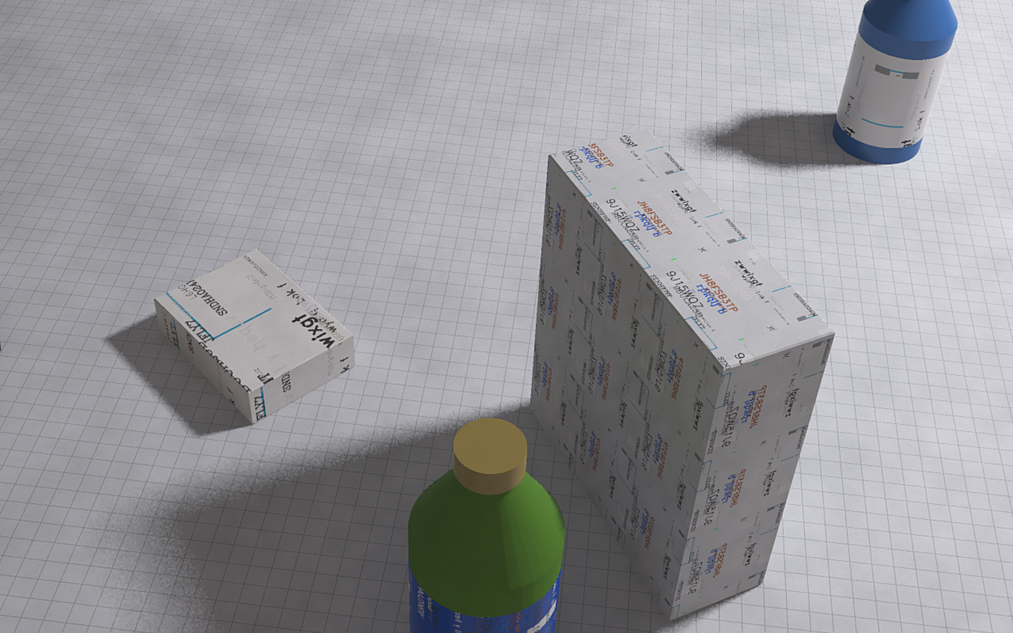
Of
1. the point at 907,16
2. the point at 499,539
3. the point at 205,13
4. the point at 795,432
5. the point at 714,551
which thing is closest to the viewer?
the point at 499,539

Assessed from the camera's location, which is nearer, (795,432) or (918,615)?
(795,432)

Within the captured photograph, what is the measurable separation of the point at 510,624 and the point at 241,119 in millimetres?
548

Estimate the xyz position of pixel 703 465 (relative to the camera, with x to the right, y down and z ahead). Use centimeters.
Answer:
(9.0, 6.8, 59.9)

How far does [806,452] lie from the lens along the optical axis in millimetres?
773

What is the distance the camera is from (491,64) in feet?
3.479

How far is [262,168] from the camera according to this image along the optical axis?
37.42 inches

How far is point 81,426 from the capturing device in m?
0.767

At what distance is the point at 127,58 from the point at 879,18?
57.4cm

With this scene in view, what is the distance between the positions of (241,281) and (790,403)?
374mm

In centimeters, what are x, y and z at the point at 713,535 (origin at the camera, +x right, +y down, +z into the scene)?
(10.1, 10.7, 64.5)

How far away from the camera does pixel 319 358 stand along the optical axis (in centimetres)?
78.1

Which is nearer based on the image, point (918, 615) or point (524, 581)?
point (524, 581)

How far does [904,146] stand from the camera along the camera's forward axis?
97.3 centimetres

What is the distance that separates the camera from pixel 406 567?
703 millimetres

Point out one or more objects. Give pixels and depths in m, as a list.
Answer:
- bottle (485, 540): 0.542 m

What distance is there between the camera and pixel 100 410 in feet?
2.547

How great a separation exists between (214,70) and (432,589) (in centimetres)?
60.5
